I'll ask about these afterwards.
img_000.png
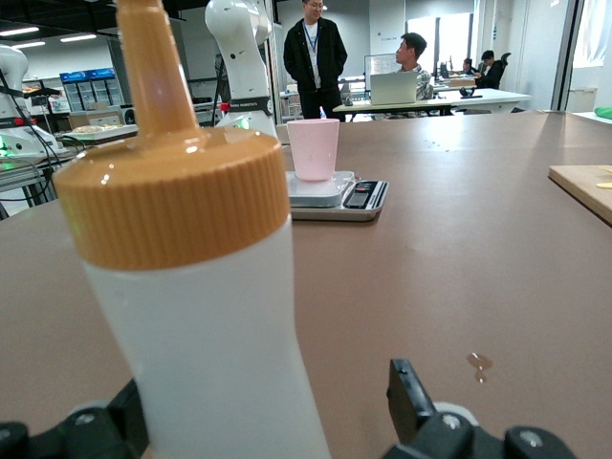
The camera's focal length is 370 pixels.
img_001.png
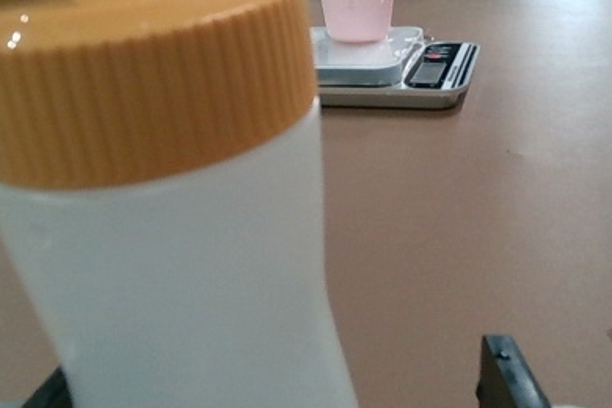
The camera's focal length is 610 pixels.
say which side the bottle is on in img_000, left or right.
Left.
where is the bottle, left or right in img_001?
Left.
